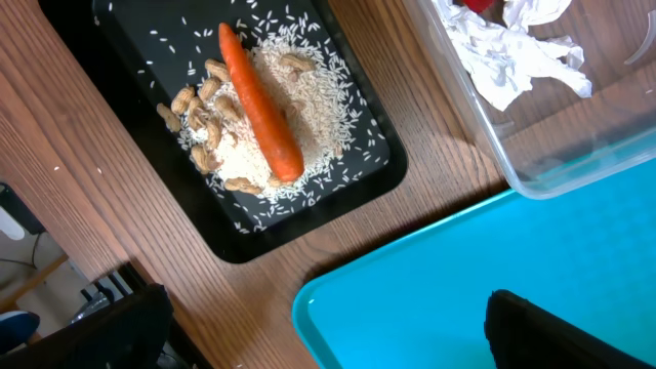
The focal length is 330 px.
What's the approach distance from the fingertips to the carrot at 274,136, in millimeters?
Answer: 182 millimeters
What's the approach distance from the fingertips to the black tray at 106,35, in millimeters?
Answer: 238 millimeters
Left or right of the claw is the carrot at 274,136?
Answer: left
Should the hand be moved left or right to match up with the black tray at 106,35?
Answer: left
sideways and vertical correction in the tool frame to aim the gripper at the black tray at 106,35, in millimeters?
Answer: left 190 millimeters and up 63 millimeters
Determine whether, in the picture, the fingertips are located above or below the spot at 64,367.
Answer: above
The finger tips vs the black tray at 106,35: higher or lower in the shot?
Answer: lower
